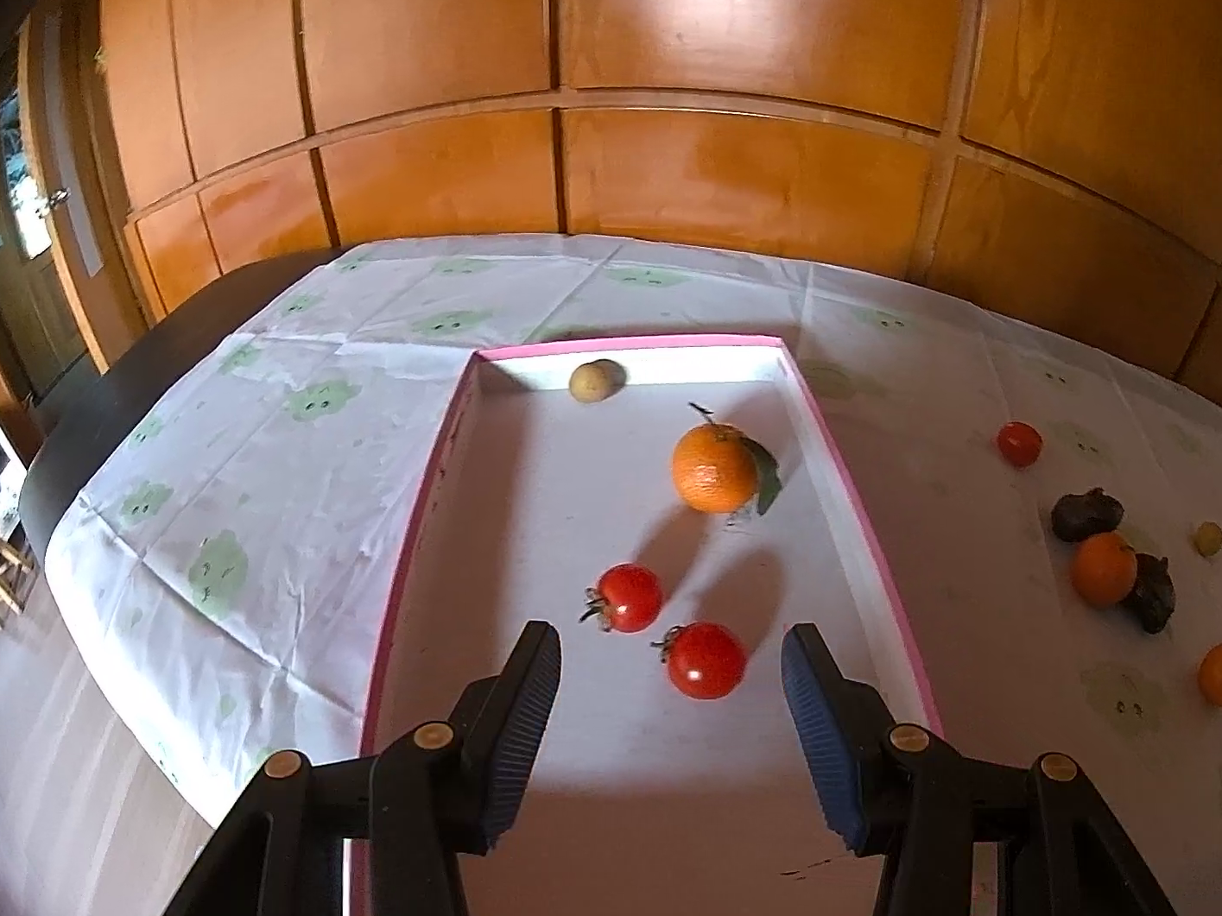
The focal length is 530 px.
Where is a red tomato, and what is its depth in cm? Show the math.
Location: (627, 598)
Endpoints: (586, 590), (663, 605)
Size in pixels = √((663 − 586)² + (605 − 590)²) = 78 px
Physical size ≈ 2.9 cm
Distance from the camera = focal length × physical size / size in pixels = 530 × 2.9 / 78 = 19.7 cm
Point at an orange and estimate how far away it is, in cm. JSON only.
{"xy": [1102, 563], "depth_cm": 20.2}
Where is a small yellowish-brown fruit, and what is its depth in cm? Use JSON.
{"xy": [598, 380], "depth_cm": 28.8}
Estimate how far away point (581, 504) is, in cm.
24.6
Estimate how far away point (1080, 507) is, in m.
0.228
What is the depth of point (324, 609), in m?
0.201
